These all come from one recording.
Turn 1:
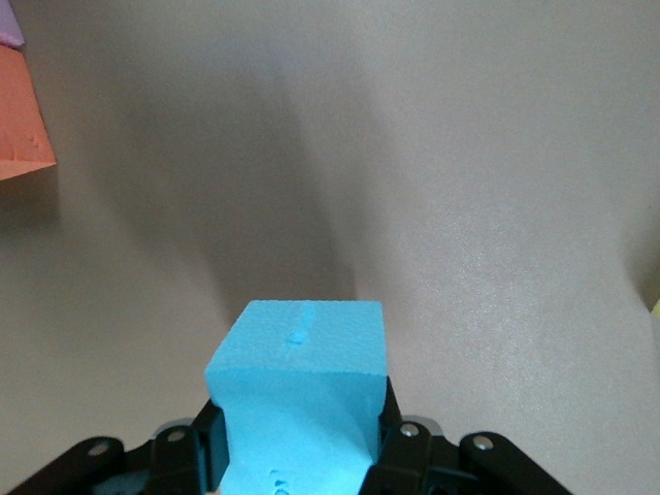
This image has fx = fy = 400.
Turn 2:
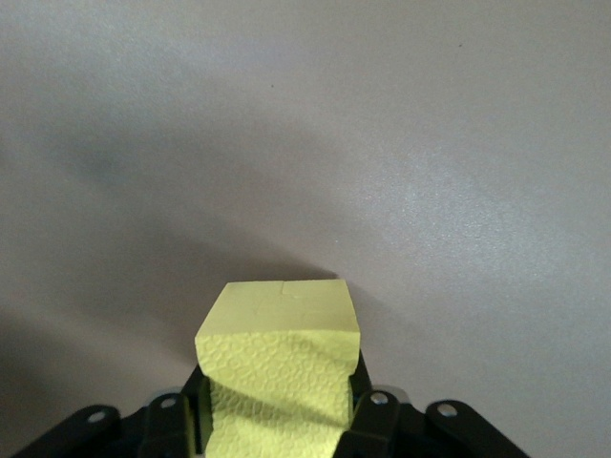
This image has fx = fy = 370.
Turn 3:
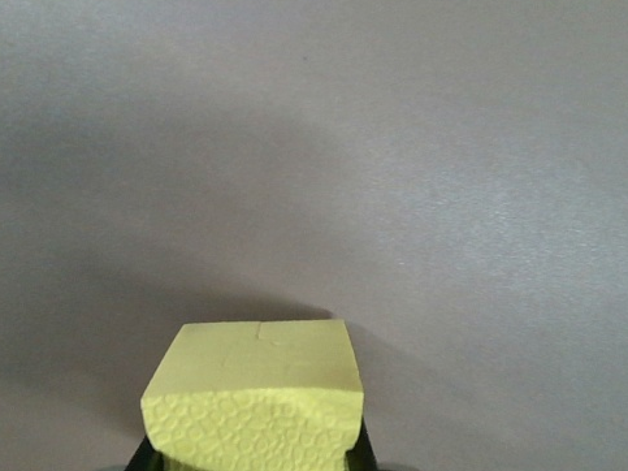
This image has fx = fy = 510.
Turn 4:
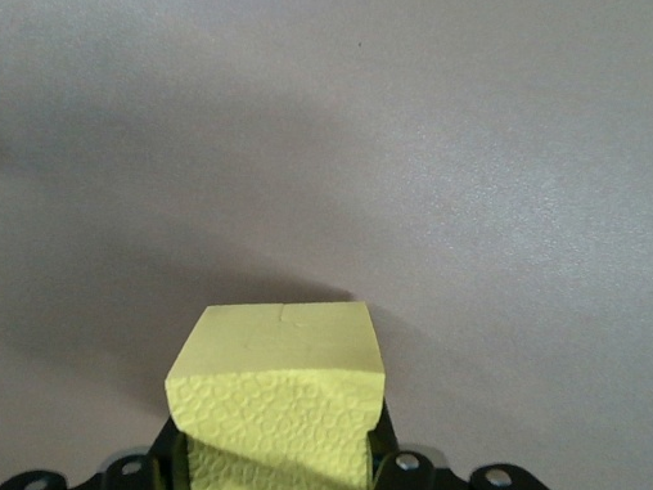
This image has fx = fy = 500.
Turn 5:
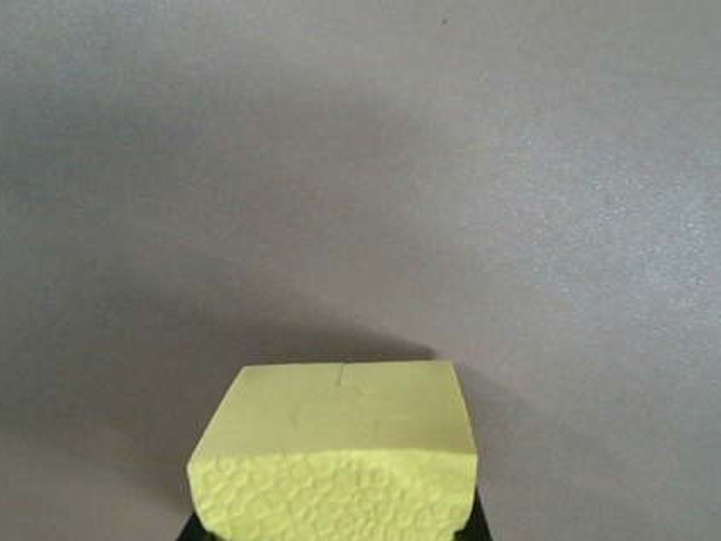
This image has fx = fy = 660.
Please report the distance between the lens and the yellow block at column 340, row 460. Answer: 125mm.
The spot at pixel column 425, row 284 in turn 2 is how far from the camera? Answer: 194mm.
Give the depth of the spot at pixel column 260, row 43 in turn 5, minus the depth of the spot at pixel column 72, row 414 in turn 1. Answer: -60mm.
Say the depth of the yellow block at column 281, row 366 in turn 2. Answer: 126mm.
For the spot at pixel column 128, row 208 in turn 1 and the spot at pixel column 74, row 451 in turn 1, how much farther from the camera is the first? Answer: 116mm.
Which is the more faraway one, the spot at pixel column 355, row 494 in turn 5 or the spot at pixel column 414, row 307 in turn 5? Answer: The spot at pixel column 414, row 307 in turn 5.
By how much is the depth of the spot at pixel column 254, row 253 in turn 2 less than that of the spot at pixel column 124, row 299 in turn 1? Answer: 38mm.
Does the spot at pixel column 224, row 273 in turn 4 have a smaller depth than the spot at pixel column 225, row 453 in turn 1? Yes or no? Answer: No.
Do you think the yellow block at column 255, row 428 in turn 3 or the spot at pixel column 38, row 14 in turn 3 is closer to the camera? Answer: The yellow block at column 255, row 428 in turn 3.
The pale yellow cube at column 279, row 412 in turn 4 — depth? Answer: 126mm.
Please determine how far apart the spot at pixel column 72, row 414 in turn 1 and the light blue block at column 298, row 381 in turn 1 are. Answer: 205mm.
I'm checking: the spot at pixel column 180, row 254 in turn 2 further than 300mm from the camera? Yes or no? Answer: No.
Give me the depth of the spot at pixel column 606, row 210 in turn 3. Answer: 193mm.
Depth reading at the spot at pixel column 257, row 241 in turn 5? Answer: 195mm.
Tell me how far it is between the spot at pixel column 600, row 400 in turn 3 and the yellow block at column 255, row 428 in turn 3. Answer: 150mm.
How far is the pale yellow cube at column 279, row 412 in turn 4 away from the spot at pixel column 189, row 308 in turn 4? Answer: 86mm.
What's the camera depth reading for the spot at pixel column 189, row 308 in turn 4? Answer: 199mm.
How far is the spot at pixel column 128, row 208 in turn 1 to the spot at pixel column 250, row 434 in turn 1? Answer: 152mm.
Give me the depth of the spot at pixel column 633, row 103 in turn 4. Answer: 185mm.
